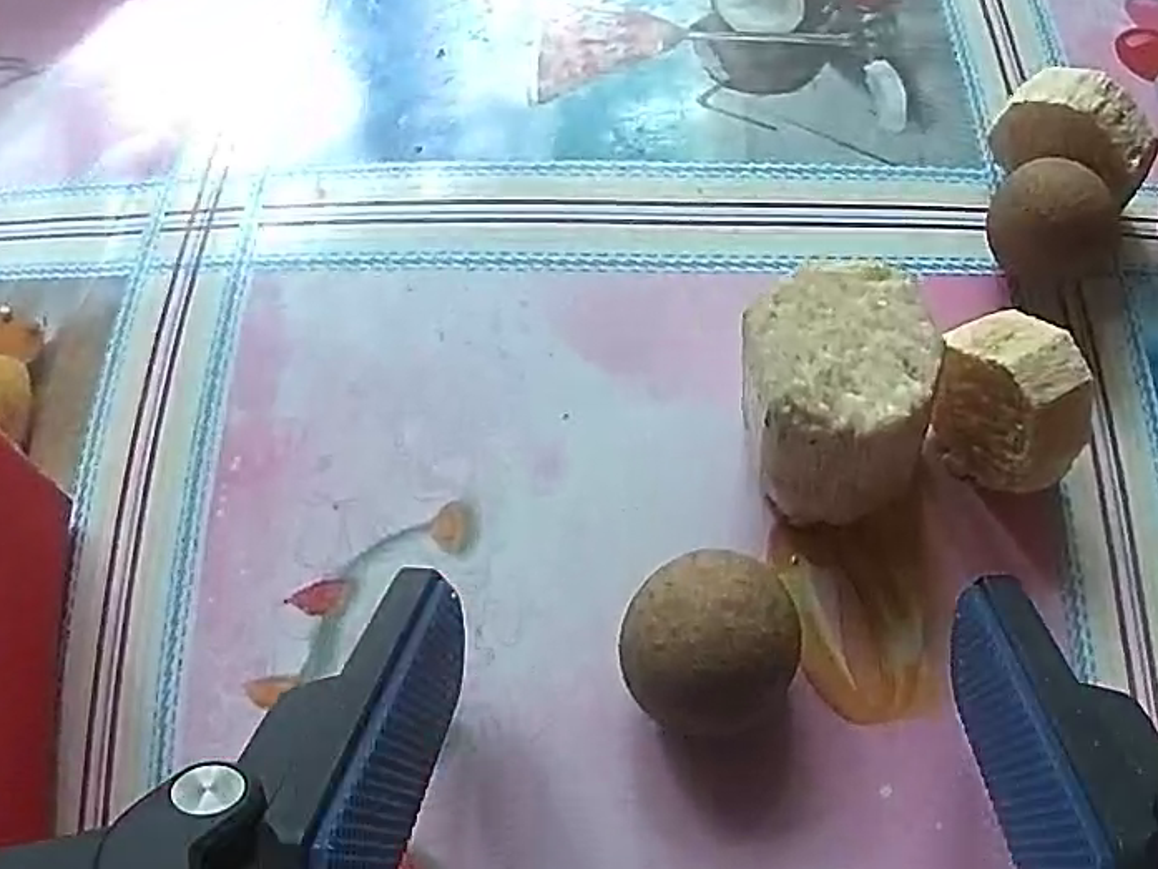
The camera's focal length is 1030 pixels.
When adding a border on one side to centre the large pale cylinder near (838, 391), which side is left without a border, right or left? Left.
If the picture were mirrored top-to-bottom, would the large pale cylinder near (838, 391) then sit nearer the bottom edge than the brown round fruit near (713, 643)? Yes.
